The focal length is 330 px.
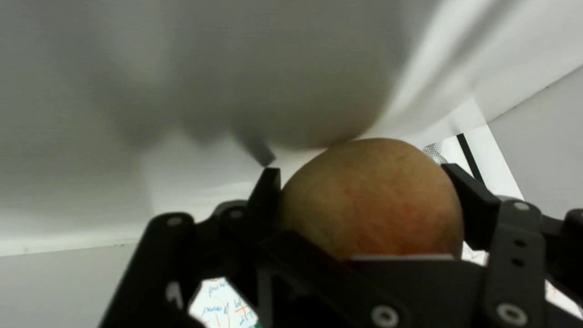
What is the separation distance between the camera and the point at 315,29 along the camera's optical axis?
0.268ft

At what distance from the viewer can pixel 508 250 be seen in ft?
0.272

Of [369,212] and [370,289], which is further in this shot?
[369,212]

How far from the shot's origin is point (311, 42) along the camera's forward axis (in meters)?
0.087

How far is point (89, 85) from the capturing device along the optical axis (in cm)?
7.7

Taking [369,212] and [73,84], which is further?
[369,212]

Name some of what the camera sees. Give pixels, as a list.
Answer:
- peach (377, 200)

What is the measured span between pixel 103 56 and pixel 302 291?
0.216 ft

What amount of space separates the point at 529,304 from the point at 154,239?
9.2 centimetres

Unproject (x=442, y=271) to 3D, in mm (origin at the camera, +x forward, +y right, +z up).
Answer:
(86, 38, -27)

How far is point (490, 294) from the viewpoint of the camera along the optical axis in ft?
0.231

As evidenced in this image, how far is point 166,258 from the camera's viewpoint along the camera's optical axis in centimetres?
8.9

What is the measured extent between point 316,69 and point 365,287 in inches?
2.50

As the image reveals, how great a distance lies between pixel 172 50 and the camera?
0.074 metres

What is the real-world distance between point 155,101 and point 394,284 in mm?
79

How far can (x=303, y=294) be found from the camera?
0.248 feet

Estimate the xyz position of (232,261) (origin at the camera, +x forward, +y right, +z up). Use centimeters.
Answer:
(10.8, -2.0, -3.1)
